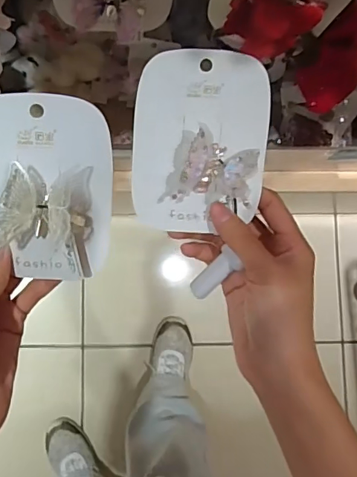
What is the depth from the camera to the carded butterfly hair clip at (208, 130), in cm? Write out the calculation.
Edge pixels: (200, 49), (200, 234)
True size parallel to the image plane: about 11.6 cm
Apparent size = 234 - 49 = 185 px
Focal length: about 470 px
Distance from the camera = focal length * true size / apparent size = 470 * 11.6 / 185 = 29.5 cm
